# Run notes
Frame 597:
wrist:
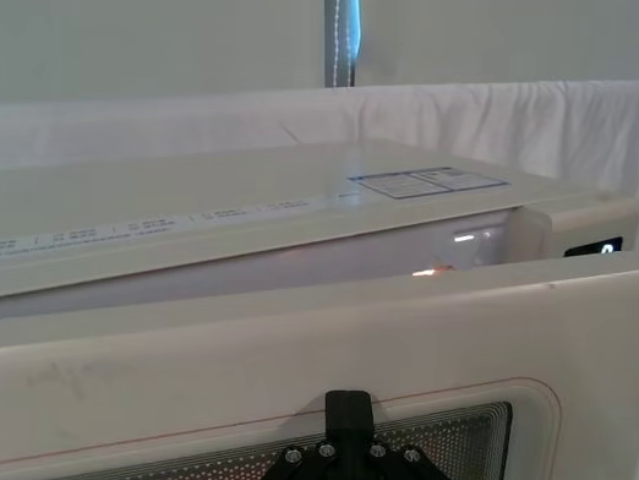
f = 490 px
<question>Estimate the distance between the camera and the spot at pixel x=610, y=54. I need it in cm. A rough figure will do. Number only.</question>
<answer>104</answer>
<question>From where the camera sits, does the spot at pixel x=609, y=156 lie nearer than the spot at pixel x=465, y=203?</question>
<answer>no</answer>
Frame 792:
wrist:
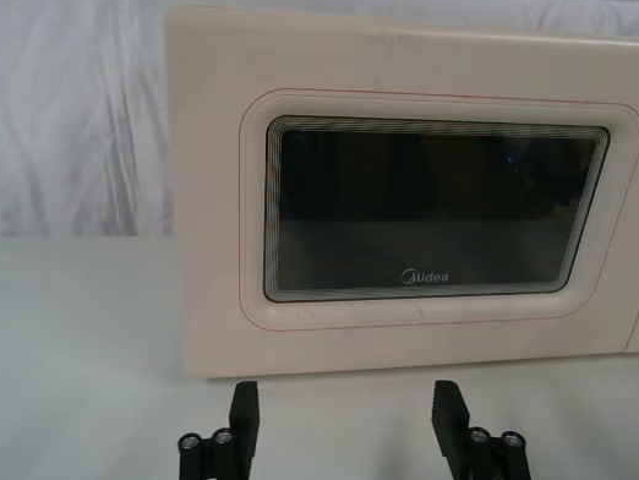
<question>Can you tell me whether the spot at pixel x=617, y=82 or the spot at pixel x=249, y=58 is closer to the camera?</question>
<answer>spot at pixel x=249, y=58</answer>
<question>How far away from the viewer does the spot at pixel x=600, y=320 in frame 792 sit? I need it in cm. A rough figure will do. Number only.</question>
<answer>38</answer>
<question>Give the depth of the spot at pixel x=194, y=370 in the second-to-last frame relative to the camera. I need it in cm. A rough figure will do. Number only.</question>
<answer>16</answer>
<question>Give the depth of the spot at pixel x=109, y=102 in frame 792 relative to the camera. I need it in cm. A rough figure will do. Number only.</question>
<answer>59</answer>
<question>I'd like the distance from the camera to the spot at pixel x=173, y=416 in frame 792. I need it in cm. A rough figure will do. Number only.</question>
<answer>33</answer>
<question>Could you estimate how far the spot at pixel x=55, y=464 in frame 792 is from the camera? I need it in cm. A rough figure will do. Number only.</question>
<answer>29</answer>
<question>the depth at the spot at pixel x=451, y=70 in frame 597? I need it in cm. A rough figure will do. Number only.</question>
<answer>91</answer>
